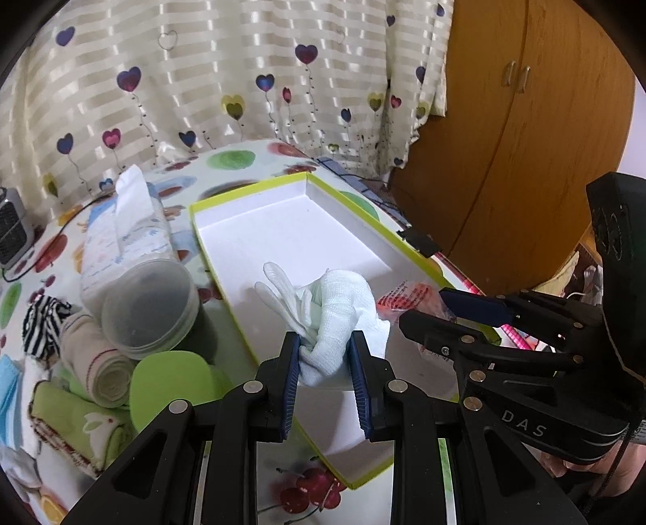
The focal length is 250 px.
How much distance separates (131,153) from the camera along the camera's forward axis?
1.310 feet

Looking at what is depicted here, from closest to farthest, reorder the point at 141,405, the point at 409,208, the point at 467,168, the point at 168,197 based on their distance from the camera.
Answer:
the point at 141,405, the point at 168,197, the point at 467,168, the point at 409,208

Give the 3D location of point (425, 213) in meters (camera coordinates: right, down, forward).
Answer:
(0.433, -0.256, 0.962)

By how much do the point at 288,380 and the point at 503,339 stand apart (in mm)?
219

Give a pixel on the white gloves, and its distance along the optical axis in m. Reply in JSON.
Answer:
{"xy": [331, 307], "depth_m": 0.114}

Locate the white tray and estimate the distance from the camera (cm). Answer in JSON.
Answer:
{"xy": [283, 234], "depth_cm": 25.7}

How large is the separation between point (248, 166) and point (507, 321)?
0.40m

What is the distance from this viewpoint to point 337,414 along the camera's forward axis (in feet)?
0.47

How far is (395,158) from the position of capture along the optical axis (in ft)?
2.78

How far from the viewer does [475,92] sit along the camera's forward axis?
0.54 metres

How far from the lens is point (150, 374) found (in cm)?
9.2

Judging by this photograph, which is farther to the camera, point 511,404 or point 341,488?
point 341,488

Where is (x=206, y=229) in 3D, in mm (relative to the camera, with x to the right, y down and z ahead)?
(-127, -49, 250)

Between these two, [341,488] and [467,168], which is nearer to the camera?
[341,488]

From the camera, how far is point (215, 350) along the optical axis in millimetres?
166

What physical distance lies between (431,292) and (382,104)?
2.766 ft

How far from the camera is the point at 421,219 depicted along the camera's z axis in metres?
0.99

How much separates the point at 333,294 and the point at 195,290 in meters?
0.08

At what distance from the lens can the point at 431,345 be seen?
0.12 metres
